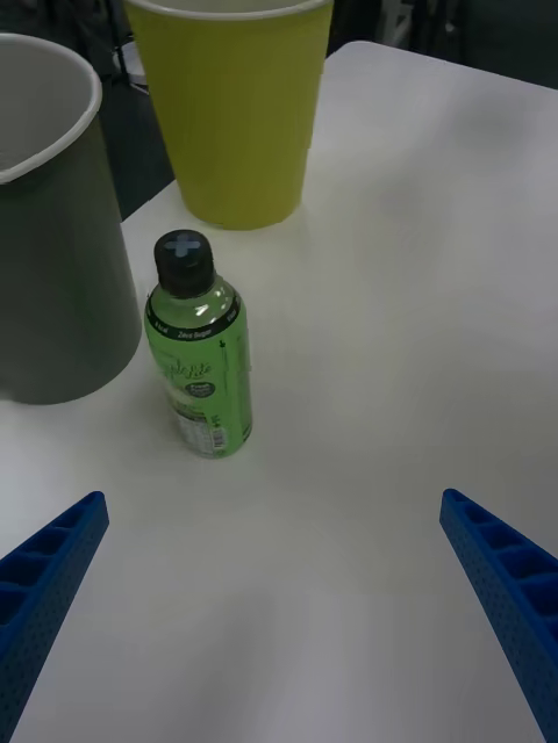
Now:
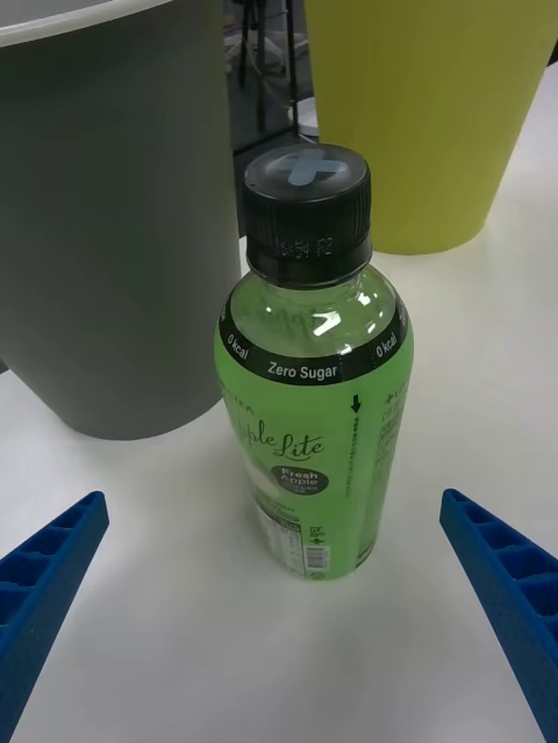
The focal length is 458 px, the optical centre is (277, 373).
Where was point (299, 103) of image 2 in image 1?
[123, 48]
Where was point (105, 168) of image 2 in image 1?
[49, 229]
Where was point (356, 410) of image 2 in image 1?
[222, 347]
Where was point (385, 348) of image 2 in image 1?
[231, 316]
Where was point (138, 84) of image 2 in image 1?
[65, 180]
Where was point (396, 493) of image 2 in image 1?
[261, 397]
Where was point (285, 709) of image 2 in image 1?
[216, 525]
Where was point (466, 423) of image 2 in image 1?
[299, 346]
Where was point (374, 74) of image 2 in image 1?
[200, 109]
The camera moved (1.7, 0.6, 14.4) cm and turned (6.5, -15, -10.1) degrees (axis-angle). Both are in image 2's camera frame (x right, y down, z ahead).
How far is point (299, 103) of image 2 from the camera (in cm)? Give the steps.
In image 1: (123, 48)
Lens distortion: too large to triangulate
Estimated depth ≈ 248.0 cm
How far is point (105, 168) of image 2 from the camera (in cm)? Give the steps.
In image 1: (49, 229)
Lens distortion: small
Corrected for the turn = (49, 229) rotated by (-6.5, 15, 10.1) degrees = (209, 270)
Disparity in x = 209 - 105 = 104 px
Pixels from centre = 209 - 277 = -68 px
Depth = (focal length × move right - pixels from centre × move ahead) / disparity = (458 × 1.7 - (-68) × 14.4) / 104 = (778.6 - (-979.2)) / 104 = 1757.8 / 104 = 16.9 cm
